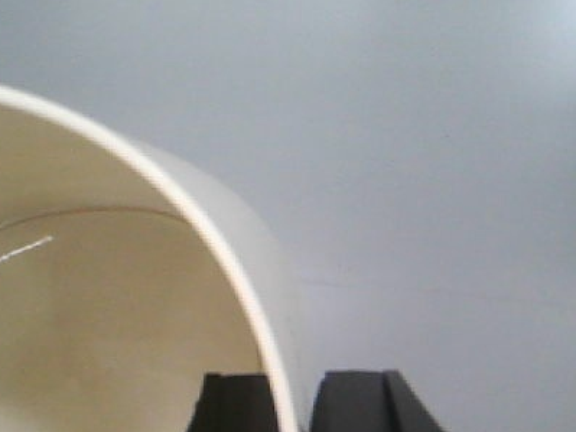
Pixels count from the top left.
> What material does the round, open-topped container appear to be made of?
The container appears to be made of smooth plastic.
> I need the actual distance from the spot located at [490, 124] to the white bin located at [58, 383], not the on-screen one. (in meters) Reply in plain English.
Measured point to point, the spot located at [490, 124] and the white bin located at [58, 383] are 1.44 m apart.
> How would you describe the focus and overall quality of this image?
Blurry, soft and low in resolution.
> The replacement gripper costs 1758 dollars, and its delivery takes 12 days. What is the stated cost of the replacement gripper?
The replacement gripper costs 1758 dollars.
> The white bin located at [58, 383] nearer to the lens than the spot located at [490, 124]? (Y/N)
Y
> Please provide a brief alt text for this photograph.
A blurred close-up shows part of a pale, round container against a plain grey surface, with dark shapes at the bottom edge.
